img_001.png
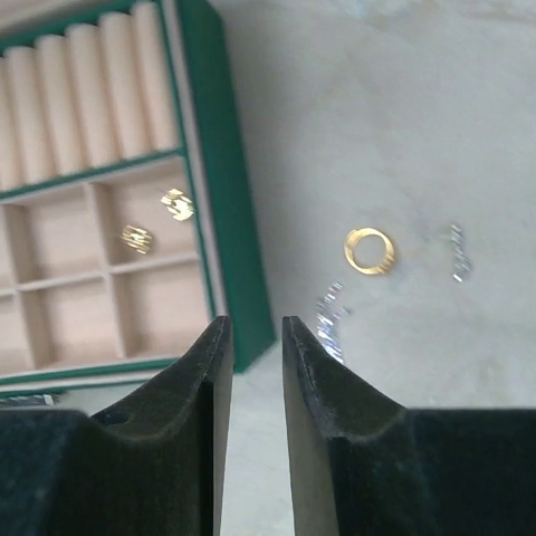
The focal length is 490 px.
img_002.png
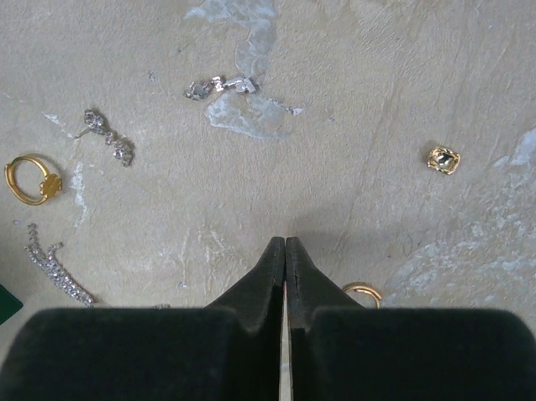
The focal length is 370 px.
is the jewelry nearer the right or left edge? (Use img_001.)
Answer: right
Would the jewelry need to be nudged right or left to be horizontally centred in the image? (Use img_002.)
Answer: right
